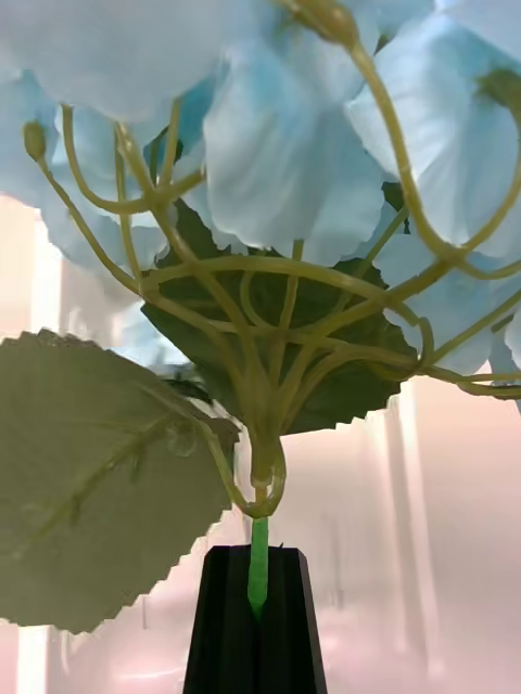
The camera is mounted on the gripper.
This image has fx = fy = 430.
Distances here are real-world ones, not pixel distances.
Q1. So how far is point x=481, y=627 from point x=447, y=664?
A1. 4.2 cm

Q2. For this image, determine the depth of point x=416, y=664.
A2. 35.0 cm

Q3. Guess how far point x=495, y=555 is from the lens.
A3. 37.1 cm

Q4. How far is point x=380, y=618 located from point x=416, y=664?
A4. 5.1 cm

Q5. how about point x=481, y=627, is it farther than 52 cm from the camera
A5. no

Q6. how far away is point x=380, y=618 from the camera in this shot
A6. 34.6 cm

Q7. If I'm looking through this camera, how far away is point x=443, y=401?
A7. 39.4 cm

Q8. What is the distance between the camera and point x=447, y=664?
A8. 35.3 cm

